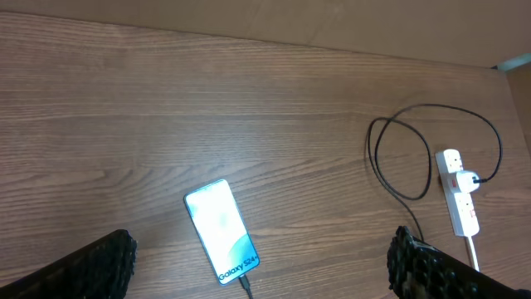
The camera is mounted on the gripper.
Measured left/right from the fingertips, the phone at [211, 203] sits 9.2 centimetres to the left.
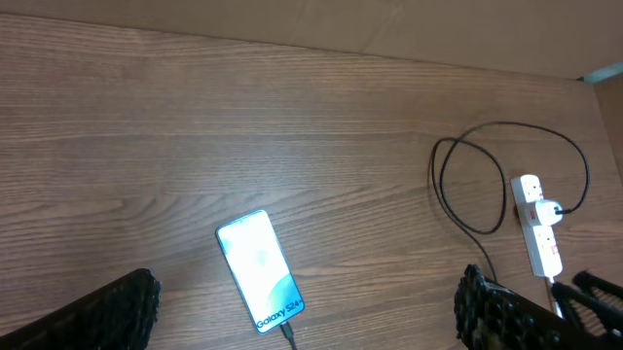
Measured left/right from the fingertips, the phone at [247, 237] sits 9.2 centimetres to the left.
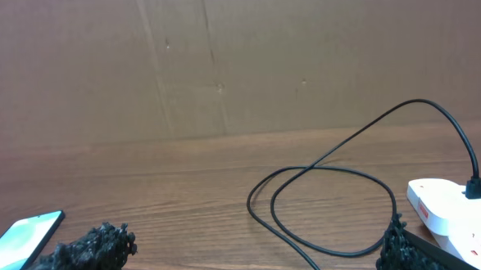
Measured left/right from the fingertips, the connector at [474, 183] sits 21.9 centimetres to the right.
